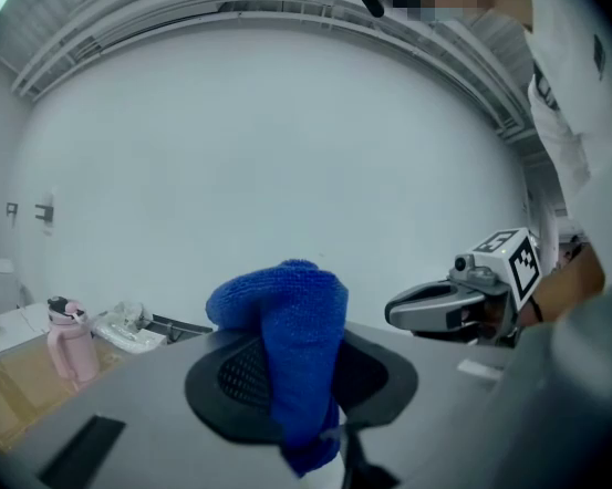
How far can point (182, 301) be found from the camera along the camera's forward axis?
0.58 metres

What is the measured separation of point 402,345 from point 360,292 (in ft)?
2.33

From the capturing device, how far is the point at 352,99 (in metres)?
0.71

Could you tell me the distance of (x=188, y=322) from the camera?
591 millimetres

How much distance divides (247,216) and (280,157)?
0.29 meters

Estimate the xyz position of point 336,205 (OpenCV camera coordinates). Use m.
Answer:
(0.133, -0.167, 0.697)

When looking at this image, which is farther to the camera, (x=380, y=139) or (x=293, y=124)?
(x=380, y=139)

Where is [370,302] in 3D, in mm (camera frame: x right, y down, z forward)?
(302, 273, 747)

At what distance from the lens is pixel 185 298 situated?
0.59 m

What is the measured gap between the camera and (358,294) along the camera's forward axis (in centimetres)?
73.2

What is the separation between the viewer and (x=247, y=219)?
2.064 feet

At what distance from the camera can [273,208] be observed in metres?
0.65

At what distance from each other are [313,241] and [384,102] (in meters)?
0.92

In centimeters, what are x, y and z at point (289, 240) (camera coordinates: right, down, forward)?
(-6.6, -1.5, 66.4)

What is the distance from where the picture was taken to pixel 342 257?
71.0 cm

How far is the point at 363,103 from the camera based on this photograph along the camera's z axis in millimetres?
719

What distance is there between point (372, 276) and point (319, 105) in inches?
33.81

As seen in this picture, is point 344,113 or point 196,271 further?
point 344,113

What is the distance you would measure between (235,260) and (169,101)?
909 millimetres

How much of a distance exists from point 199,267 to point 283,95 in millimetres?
888

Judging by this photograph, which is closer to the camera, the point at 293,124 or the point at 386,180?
the point at 293,124
